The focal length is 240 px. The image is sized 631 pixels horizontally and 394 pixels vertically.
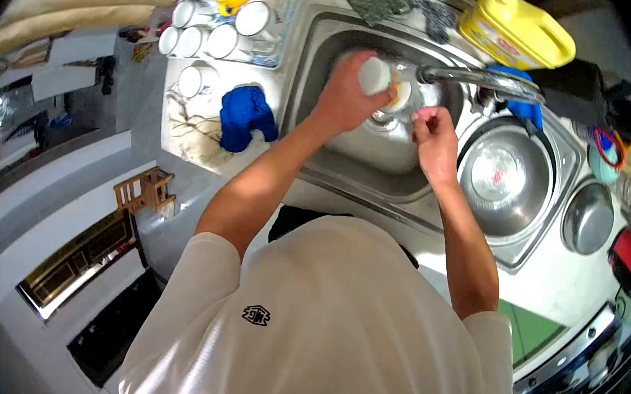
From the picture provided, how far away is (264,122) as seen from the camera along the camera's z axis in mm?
514

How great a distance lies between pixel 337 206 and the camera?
0.551m

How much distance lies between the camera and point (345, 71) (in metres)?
0.336

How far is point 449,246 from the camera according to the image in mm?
344

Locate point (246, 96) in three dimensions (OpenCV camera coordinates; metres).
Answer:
(-0.149, -0.223, 0.469)

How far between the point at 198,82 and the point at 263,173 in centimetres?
34.2

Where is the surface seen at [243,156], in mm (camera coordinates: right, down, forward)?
(-185, -105, 582)

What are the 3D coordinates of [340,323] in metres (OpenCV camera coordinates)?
(0.024, 0.116, 0.194)

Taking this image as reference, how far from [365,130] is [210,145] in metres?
0.420

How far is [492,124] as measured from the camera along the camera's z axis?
37.2 centimetres

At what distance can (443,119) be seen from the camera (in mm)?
326

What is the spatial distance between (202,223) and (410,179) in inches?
21.04

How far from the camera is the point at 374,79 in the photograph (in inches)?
12.60

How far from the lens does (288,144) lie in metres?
0.329

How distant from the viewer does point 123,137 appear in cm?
140.1

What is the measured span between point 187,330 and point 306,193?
44.0 cm
